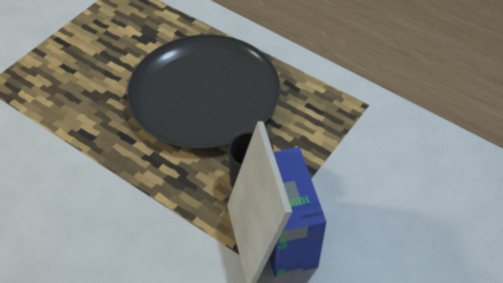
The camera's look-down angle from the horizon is 52°.
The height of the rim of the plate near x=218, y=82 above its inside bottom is 0.02 metres.
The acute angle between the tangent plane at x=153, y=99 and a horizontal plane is 0°.
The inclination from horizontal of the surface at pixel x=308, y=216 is 0°.
